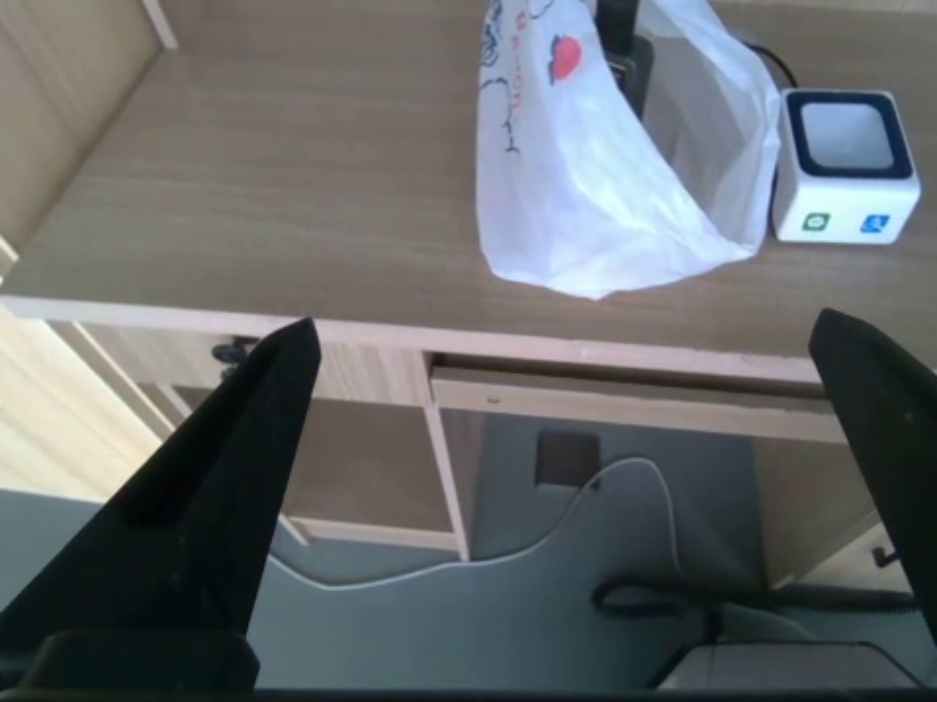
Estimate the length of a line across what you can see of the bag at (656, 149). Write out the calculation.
Real size ≈ 20.7 cm
Edge pixels: (478, 149), (777, 149)
Size in pixels = 777 - 478 = 299 px
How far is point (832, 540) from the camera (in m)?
0.831
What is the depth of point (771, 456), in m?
1.067
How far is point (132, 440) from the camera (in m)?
0.792
